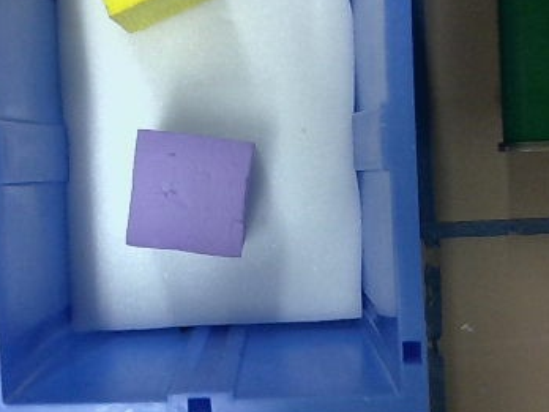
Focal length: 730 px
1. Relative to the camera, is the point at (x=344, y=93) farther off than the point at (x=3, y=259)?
Yes.
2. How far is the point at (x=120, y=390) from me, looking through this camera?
0.34 meters.
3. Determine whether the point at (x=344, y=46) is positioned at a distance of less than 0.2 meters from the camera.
No.
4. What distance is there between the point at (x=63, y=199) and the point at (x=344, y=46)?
0.18 meters.
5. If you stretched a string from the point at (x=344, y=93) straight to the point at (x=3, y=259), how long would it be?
0.21 meters.
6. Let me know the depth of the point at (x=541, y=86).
0.39 meters.
